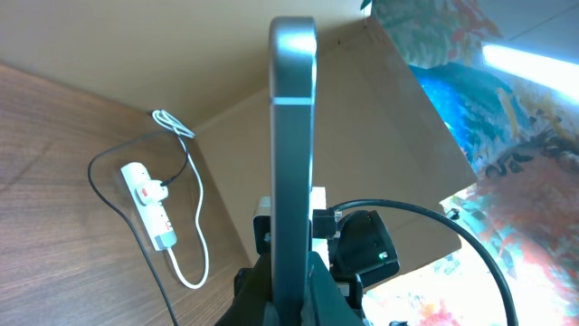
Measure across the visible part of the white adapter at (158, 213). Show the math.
Actual size ≈ 20.2 cm
Opposite edges: (136, 162), (172, 245)
Apparent size = √((172 - 136)² + (245 - 162)²) = 90 px
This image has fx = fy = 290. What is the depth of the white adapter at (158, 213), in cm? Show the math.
Depth = focal length × actual size / apparent size = 290 × 20.2 / 90 = 65.1 cm
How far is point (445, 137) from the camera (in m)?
0.903
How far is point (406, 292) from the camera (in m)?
2.277
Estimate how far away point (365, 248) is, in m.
0.285
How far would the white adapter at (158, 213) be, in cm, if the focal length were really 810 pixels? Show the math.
Depth = focal length × actual size / apparent size = 810 × 20.2 / 90 = 181.8 cm
